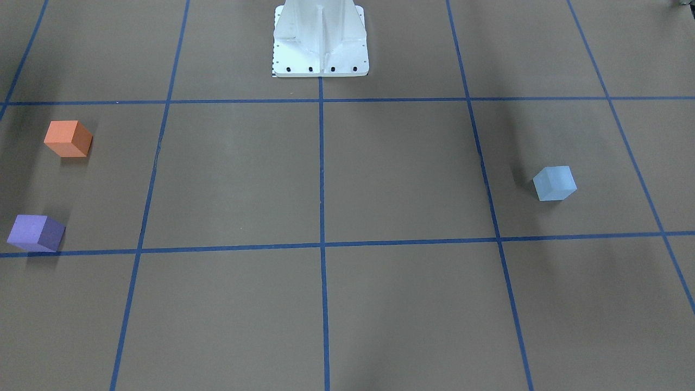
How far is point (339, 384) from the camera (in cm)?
72.1
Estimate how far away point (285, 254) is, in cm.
81.8
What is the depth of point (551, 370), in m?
0.750
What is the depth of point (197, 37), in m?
1.063
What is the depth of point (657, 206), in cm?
91.9
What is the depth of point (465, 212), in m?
0.883
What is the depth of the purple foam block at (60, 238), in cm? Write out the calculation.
Endpoints: (56, 252), (64, 225)
Actual span ≈ 5.7 cm
Span in pixels = √((64 − 56)² + (252 − 225)²) = 28 px
Focal length ≈ 370 px
Distance from the camera = focal length × actual span ÷ span in pixels = 370 × 5.7 ÷ 28 = 75.3 cm
